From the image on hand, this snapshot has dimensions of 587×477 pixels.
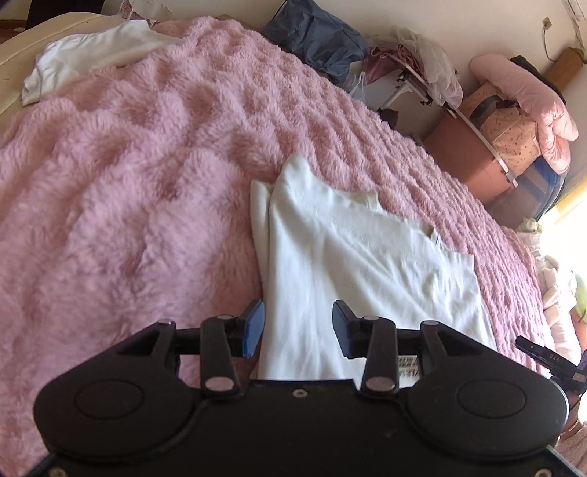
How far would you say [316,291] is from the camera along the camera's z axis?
0.848ft

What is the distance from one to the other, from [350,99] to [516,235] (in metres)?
1.221

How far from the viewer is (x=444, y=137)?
4.908 ft

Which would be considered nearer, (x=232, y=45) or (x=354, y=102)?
(x=232, y=45)

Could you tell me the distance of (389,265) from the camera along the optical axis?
356mm

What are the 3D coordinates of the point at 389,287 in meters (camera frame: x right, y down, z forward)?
(0.102, 0.056, 0.304)

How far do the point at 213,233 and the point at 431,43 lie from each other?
146.7 centimetres

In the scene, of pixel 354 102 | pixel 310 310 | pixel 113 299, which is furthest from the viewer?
pixel 354 102

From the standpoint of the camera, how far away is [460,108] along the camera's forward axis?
53.63 inches

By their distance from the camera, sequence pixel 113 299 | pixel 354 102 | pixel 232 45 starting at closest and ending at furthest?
1. pixel 113 299
2. pixel 232 45
3. pixel 354 102

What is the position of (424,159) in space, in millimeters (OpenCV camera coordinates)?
(445, -292, 893)

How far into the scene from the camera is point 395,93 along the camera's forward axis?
132.5 centimetres

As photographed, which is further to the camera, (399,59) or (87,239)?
(399,59)

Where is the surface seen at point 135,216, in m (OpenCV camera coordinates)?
(-0.129, -0.018, 0.184)

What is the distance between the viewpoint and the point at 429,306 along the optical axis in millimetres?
360

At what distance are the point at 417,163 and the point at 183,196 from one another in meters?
0.780

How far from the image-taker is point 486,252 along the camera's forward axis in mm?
726

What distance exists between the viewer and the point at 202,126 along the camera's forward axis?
28.1 centimetres

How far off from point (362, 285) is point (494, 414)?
23.7 centimetres

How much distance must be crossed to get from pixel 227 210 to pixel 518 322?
2.939 ft

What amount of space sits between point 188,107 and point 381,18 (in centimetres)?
148.5

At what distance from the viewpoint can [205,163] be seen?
0.245 meters

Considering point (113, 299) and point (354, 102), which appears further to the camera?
point (354, 102)
